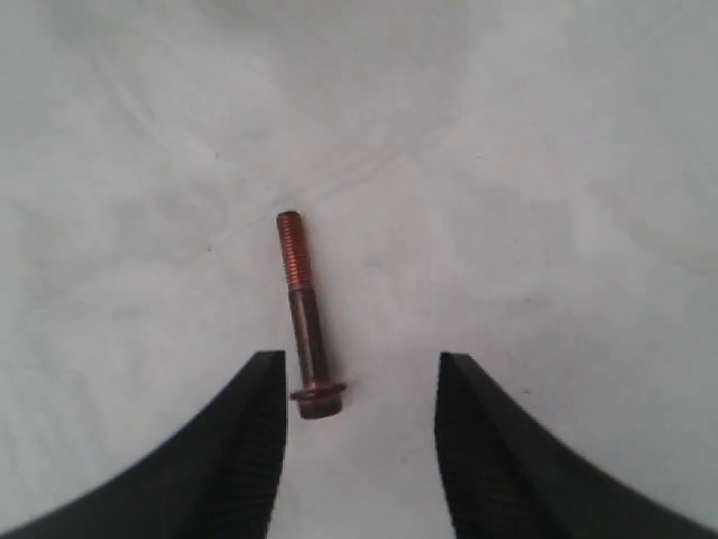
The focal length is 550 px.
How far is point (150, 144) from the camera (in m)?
0.201
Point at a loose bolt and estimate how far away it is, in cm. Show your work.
Position in the image: (305, 313)
Opposite edges: (304, 225), (320, 418)
Span in the image = sqrt((320 - 304)**2 + (418 - 225)**2) = 194 px
Physical span ~ 6.7 cm
Depth = focal length * physical span / span in the image = 550 * 6.7 / 194 = 19.0 cm
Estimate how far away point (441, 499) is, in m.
0.194
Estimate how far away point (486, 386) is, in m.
0.099
